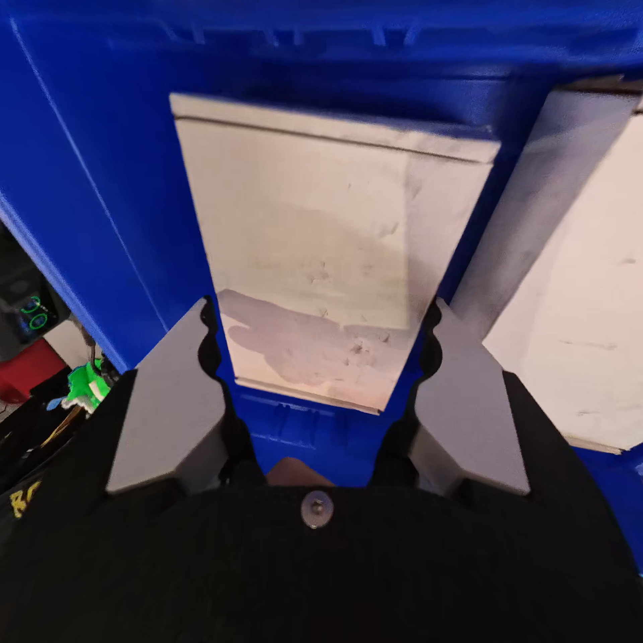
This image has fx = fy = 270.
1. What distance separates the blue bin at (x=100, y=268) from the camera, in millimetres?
I'd say 98 millimetres.
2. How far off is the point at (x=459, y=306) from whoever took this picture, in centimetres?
Approximately 15.7 centimetres.
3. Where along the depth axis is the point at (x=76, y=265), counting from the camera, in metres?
Somewhere near 0.091 metres.
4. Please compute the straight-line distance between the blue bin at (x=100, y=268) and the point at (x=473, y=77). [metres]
I'd say 0.159 metres.
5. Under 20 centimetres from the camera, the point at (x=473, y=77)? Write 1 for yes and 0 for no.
1
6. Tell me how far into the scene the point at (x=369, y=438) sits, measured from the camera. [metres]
Looks like 0.190 metres.
